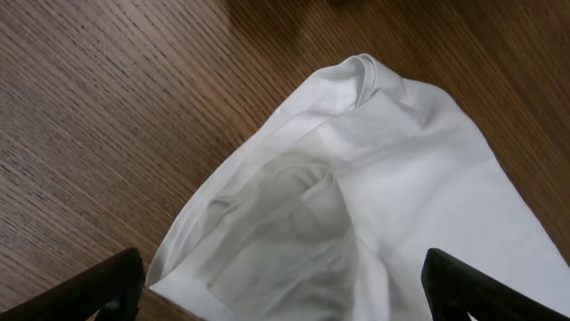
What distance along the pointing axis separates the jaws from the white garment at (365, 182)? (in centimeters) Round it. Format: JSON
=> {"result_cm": 6}
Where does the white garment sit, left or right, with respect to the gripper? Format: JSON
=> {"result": "right"}
